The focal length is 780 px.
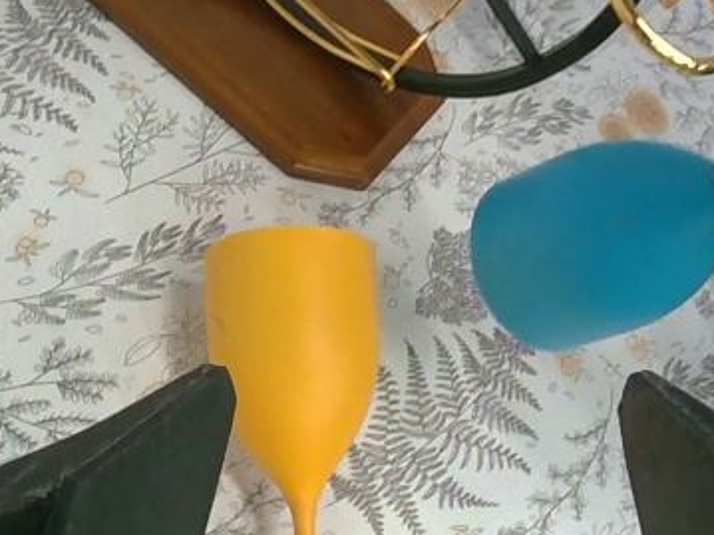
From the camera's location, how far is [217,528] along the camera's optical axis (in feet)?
1.174

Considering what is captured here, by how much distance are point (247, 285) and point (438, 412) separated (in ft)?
0.484

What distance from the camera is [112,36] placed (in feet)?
1.396

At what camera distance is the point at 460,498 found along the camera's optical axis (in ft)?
1.324

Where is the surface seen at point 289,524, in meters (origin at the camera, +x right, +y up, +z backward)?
(-0.032, -0.122, -0.369)

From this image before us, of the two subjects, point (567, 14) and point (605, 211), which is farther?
point (567, 14)

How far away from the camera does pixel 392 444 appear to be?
40.1 cm

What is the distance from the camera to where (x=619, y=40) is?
1.882 feet

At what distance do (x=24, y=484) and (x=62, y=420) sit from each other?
280 millimetres

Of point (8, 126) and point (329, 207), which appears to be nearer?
point (8, 126)

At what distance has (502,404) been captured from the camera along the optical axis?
431 mm

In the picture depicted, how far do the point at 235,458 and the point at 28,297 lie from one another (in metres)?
0.119

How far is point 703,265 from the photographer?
0.271 metres

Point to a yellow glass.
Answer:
[295, 341]

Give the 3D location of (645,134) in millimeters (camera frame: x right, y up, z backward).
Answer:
(211, 98, -550)

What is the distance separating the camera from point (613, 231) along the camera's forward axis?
0.278 metres

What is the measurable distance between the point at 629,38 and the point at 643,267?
0.364 metres

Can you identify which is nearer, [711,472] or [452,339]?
[711,472]
